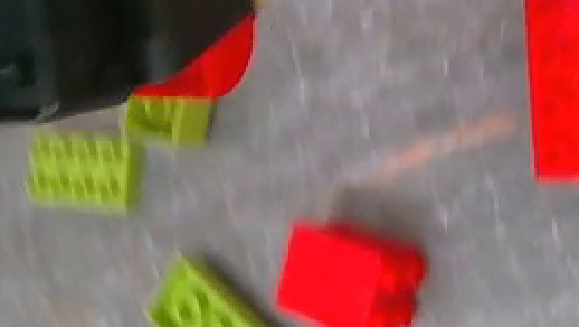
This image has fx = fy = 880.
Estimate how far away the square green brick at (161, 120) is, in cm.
38.3
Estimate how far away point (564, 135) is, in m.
0.279
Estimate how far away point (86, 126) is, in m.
0.416
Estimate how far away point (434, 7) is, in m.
0.330
